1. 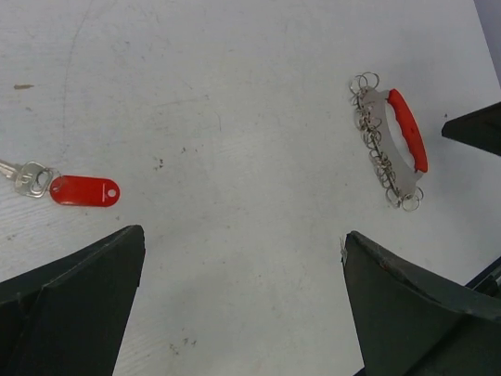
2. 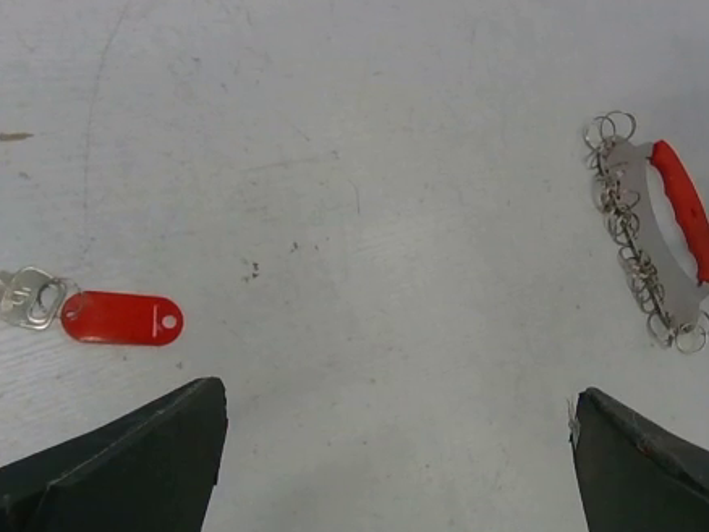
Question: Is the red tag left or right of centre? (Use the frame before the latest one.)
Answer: Left

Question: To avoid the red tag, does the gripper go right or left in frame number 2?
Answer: Right

